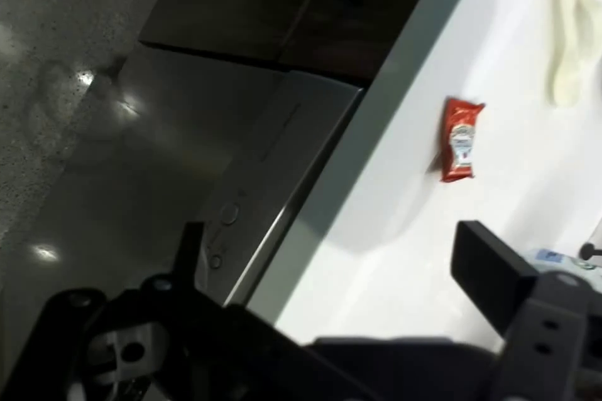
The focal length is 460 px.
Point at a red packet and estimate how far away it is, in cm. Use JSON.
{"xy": [459, 140], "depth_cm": 35.8}
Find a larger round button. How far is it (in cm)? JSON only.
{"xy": [229, 213], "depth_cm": 40.8}
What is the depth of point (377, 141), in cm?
33.5
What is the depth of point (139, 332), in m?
0.11
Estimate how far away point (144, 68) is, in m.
0.85
